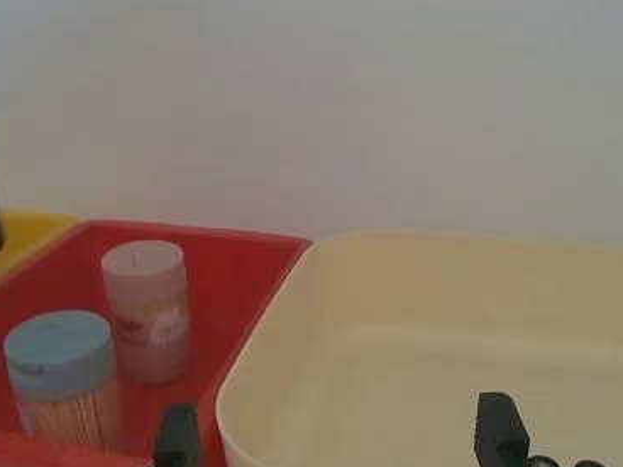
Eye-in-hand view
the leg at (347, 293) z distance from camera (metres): no leg visible
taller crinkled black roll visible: no
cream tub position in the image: (527, 371)
